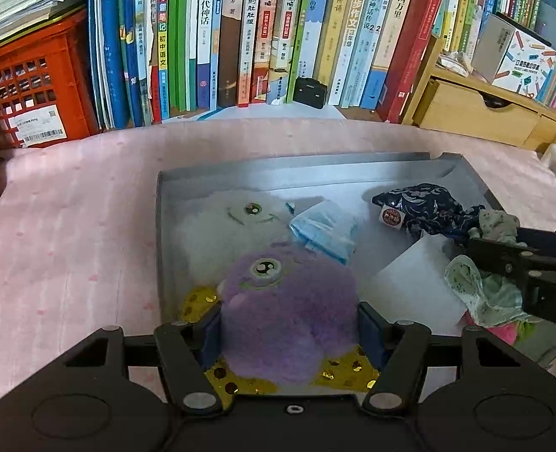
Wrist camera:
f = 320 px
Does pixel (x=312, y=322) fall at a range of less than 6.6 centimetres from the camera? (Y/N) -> N
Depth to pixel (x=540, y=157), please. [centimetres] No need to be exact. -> About 40 centimetres from the camera.
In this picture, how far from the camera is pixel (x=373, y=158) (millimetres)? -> The depth is 269 millimetres.
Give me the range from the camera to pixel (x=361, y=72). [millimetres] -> It's roughly 348 millimetres from the lens.
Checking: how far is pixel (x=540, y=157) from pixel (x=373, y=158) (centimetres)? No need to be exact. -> Straight line: 40 centimetres.
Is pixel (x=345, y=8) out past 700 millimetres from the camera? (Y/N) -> N
